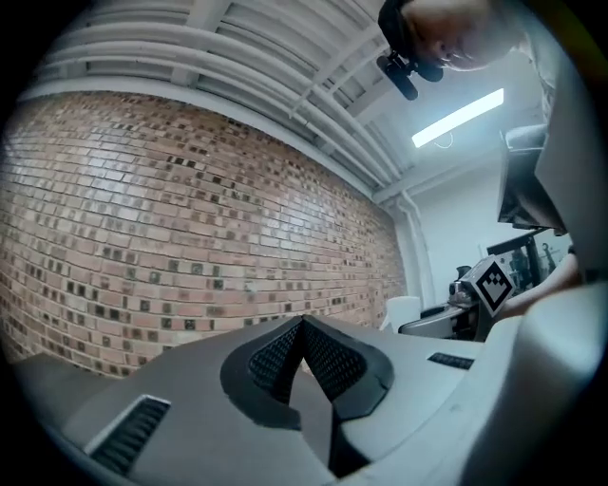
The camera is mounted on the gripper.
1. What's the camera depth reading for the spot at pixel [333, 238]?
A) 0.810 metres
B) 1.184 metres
B
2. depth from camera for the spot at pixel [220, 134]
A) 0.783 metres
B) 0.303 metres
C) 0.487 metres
A
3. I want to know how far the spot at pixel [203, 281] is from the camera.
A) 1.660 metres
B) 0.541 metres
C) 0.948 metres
B
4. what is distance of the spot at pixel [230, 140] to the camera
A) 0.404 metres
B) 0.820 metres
B
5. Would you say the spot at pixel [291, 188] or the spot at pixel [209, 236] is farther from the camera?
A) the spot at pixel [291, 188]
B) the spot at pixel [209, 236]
A
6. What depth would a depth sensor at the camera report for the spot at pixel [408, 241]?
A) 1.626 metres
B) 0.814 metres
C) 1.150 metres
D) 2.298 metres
D
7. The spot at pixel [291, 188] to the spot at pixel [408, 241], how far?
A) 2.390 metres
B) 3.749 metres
A
